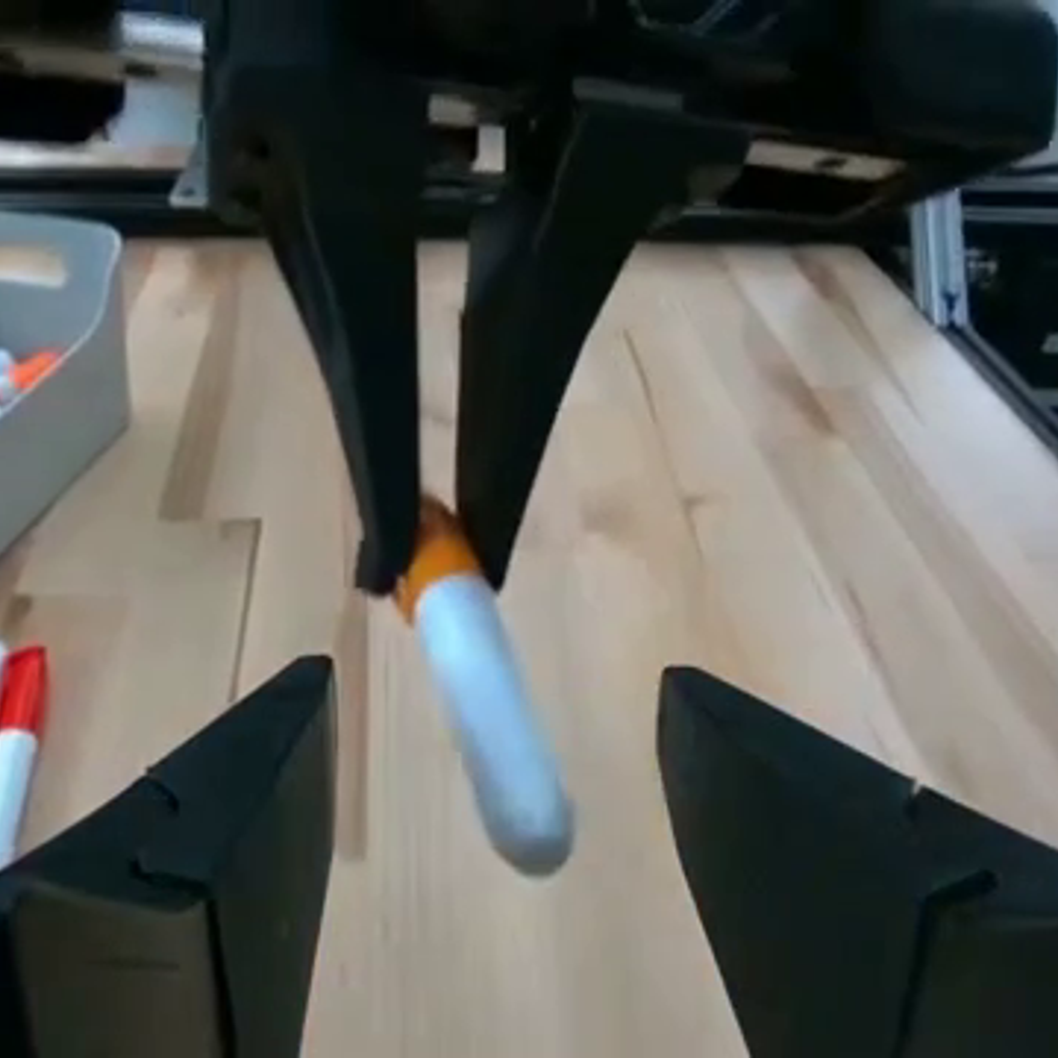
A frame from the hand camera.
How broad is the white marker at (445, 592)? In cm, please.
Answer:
Approx. 1.1 cm.
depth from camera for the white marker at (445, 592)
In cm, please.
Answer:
Approx. 14.2 cm.
